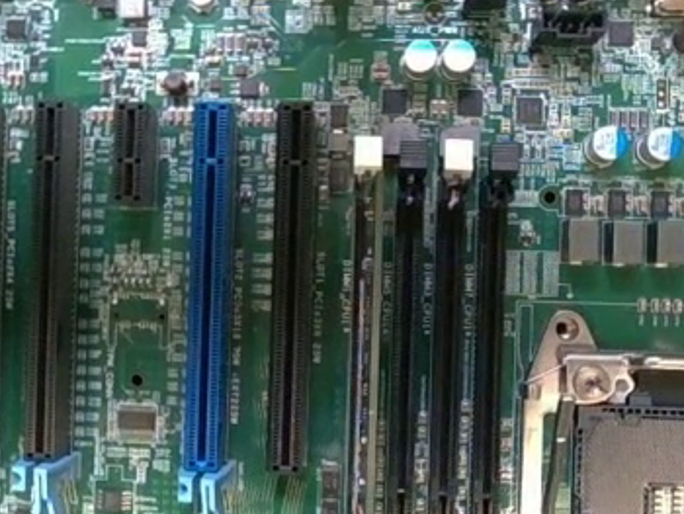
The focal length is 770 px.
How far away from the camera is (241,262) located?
196mm

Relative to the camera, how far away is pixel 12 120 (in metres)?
0.20

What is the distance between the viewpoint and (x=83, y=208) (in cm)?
19.8

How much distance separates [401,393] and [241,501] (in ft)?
0.16

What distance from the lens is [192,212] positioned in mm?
190

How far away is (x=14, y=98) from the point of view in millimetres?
199

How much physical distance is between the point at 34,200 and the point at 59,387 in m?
0.05

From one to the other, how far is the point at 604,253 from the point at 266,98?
9.2 cm

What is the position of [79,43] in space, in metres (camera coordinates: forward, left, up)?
(0.199, 0.069, 0.056)

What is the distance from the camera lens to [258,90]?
0.20 meters

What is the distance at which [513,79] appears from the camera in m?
0.20

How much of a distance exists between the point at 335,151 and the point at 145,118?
1.90 inches

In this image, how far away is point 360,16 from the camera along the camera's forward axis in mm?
198

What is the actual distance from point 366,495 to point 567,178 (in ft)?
0.31

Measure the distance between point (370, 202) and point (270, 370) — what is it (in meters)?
0.05

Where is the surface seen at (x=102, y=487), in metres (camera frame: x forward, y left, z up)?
(0.195, 0.062, -0.060)

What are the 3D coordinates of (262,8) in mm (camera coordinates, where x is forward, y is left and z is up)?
(198, 20, 64)

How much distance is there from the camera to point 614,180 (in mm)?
194
